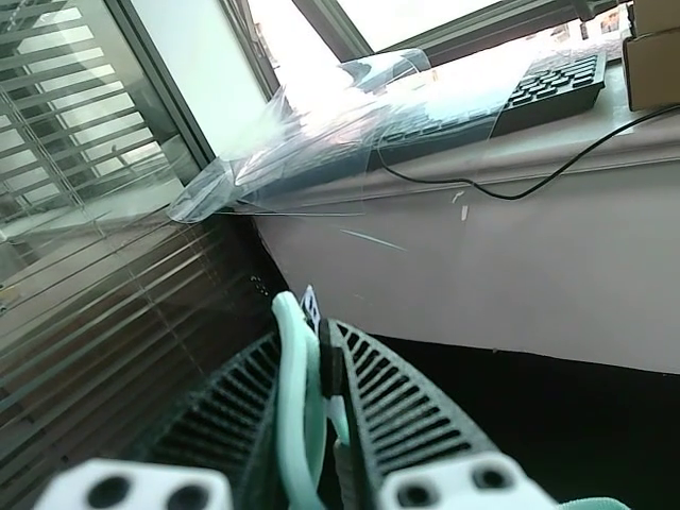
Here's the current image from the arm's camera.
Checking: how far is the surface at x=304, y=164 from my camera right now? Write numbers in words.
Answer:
Five hundred eighty-two millimetres
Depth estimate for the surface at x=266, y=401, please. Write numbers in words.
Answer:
One hundred four millimetres
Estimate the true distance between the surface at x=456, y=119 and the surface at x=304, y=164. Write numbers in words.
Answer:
One hundred eighty-nine millimetres
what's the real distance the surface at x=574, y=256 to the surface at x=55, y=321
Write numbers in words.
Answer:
Five hundred seventy-one millimetres
